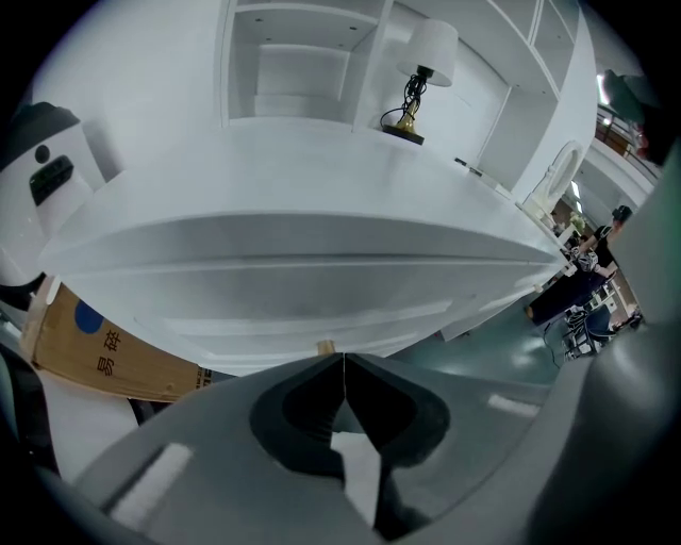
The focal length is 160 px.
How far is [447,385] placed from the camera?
0.052 meters

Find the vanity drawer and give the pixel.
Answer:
[320,282]

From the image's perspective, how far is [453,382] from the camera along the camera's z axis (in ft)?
0.174

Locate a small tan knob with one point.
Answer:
(327, 348)

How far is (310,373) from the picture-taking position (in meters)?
0.075

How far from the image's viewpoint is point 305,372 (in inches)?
2.95
